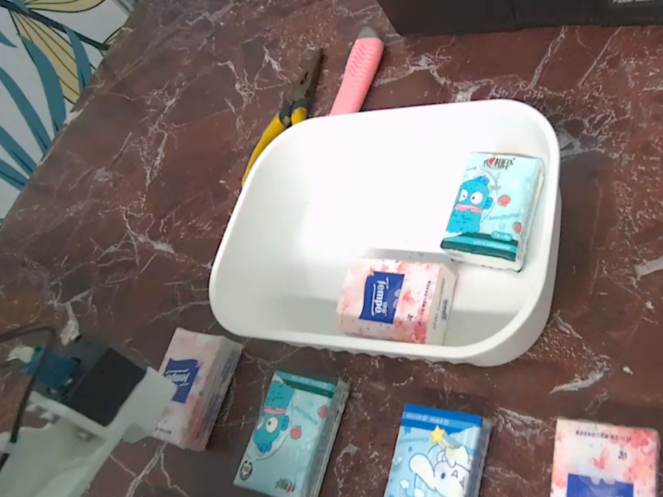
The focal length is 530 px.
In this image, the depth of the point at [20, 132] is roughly 83.4 cm.
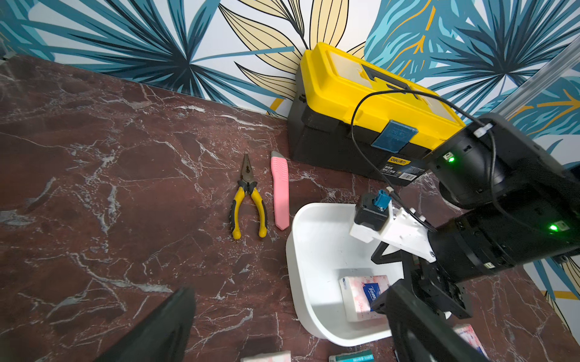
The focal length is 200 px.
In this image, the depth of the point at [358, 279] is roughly 29.6 cm.
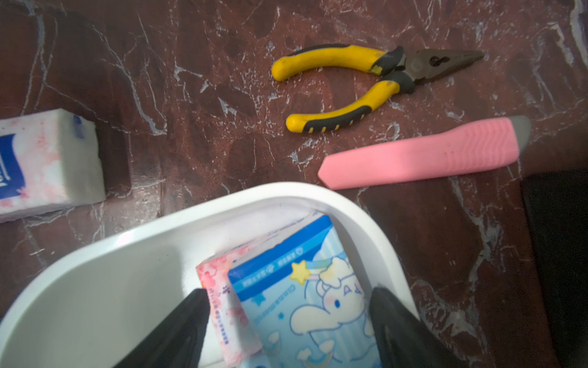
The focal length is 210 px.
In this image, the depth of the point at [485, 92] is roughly 16.5 cm.
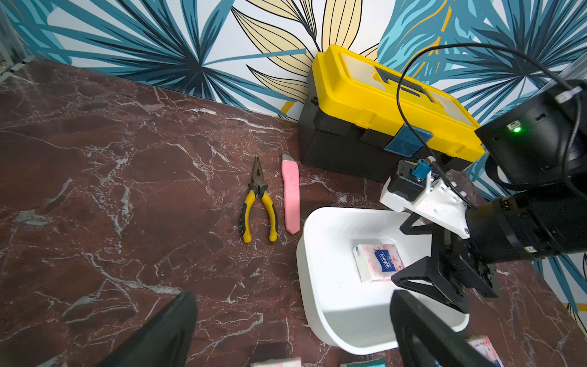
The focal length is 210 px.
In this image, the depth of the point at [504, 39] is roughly 47.2 cm.
